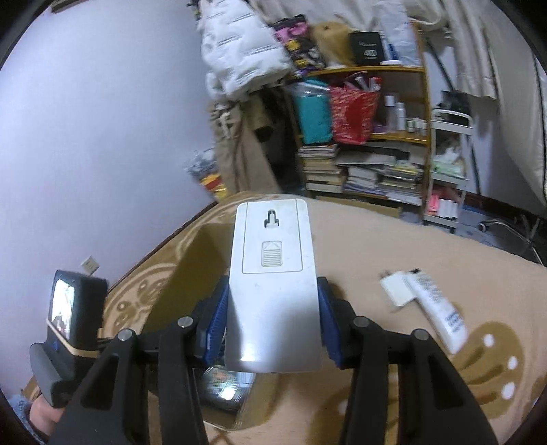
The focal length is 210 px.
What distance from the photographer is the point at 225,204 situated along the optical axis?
2.084 ft

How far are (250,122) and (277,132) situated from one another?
0.627 ft

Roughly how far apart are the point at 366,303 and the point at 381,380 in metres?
0.256

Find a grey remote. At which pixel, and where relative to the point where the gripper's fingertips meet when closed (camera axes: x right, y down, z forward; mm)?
(273, 273), offset (0, -12, -19)

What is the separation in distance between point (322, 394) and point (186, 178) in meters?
1.312

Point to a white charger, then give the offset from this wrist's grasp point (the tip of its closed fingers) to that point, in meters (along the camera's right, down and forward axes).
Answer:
(397,289), offset (0.174, 0.051, 0.120)

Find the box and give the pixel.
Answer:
(198, 270)

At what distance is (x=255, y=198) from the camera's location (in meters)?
0.617

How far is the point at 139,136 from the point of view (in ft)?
3.097

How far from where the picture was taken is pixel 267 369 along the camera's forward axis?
85mm

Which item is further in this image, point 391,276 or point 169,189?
point 169,189

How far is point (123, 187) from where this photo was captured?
37.54 inches

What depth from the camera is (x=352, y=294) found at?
0.939 feet

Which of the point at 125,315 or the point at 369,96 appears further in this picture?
the point at 369,96

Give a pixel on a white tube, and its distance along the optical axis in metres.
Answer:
[439,309], 0.198 metres

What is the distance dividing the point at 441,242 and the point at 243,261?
1.269ft

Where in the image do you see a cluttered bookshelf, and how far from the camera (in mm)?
[358, 137], 797 mm

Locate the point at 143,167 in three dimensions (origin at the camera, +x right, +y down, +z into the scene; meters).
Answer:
(-0.738, -0.345, 1.012)

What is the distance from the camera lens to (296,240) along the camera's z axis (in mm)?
119

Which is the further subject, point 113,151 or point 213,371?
point 113,151

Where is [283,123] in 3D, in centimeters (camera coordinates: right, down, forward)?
(6.8, -61.3, 113.7)

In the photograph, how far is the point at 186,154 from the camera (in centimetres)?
119.1
